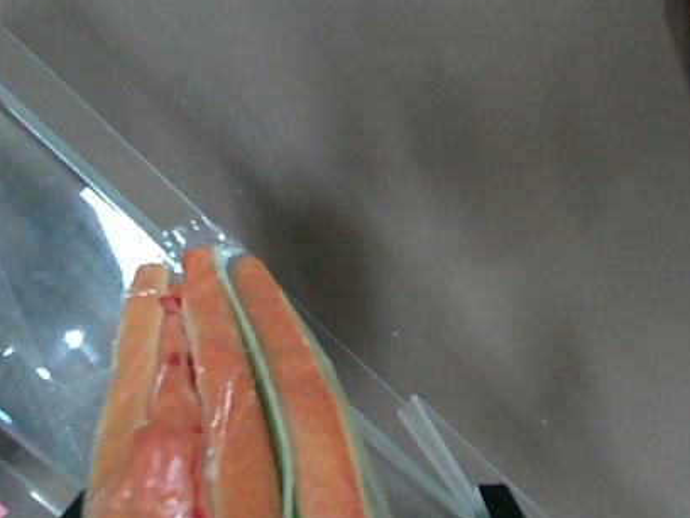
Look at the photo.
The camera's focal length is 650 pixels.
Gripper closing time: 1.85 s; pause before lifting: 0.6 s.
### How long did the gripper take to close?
The gripper took 1.85 s to close.

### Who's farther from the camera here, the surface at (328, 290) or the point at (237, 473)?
surface at (328, 290)

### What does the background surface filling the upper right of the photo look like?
It is a plain grey-brown surface with soft, blurry shadows.

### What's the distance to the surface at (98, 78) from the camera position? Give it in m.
0.332

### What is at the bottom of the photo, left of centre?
It is a bundle of orange-red, food-like slabs wrapped in clear plastic.

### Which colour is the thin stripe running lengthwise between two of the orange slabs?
The thin stripe is pale green.

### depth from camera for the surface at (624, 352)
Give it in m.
0.374

